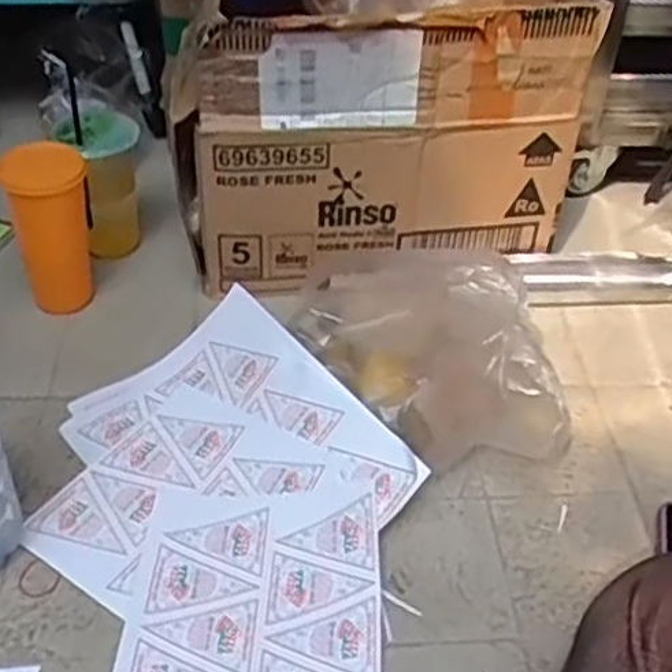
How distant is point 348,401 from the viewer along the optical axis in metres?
0.766

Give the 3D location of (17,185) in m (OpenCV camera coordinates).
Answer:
(-0.297, -0.140, 0.823)

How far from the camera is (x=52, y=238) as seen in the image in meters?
0.873

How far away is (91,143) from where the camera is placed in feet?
2.963

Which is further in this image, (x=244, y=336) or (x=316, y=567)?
(x=244, y=336)

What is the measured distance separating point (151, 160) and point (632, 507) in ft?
2.372

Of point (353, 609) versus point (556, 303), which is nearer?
point (353, 609)

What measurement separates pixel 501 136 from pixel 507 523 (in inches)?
14.66

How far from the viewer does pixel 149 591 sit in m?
0.696

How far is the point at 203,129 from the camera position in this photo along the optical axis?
32.83 inches

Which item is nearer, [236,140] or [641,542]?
[641,542]

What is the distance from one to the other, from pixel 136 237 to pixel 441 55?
40.8 centimetres

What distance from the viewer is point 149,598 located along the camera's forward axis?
2.269 feet

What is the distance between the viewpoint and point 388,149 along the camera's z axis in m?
0.861

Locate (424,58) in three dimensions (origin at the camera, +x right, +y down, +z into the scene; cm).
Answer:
(8.1, -25.3, 79.8)

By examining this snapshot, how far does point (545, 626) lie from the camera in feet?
2.273

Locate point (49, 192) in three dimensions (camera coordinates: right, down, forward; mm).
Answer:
(-271, -136, 837)

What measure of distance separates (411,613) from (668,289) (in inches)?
18.98

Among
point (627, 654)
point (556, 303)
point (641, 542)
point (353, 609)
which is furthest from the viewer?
point (556, 303)

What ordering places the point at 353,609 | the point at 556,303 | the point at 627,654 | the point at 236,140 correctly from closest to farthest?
the point at 627,654 < the point at 353,609 < the point at 236,140 < the point at 556,303

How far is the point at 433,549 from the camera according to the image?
0.739 m

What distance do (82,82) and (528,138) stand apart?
55.3 centimetres

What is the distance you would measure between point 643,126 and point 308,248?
1.458ft
